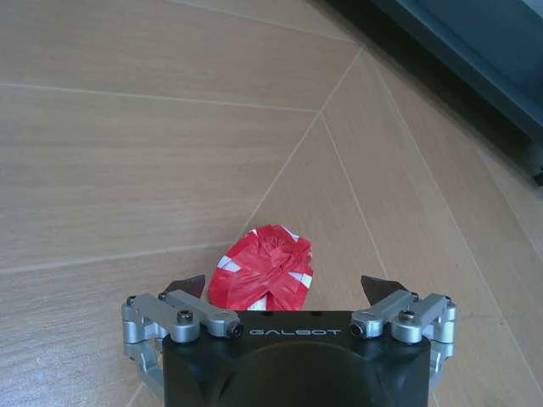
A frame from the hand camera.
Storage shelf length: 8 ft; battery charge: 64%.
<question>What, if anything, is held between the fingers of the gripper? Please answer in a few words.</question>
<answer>Nothing is firmly held.</answer>
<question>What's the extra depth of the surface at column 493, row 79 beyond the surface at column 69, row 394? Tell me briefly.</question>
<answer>0.253 m, approximately.</answer>
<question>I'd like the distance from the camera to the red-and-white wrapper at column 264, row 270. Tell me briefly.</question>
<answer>Around 0.224 m.</answer>
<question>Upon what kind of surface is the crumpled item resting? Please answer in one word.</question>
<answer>Floor</answer>
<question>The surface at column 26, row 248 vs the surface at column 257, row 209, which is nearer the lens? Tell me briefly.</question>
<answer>That would be the surface at column 26, row 248.</answer>
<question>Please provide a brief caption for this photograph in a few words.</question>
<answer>Robot gripper above a crumpled red-and-white object</answer>
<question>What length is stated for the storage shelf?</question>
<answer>The stated length of the storage shelf is 8 ft.</answer>
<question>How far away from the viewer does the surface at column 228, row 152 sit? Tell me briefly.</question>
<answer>About 0.303 m from the camera.</answer>
